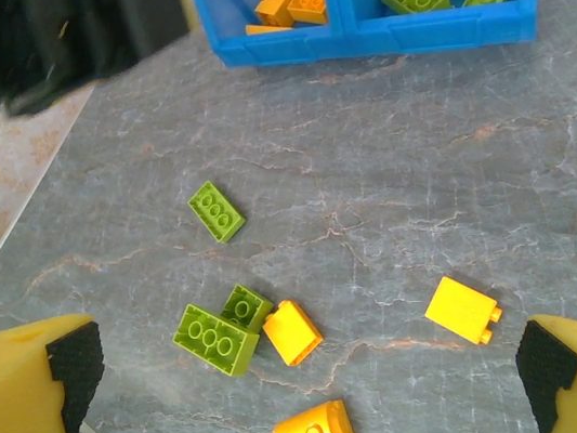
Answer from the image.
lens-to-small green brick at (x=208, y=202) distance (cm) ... 42.6
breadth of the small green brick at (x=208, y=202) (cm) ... 3.3
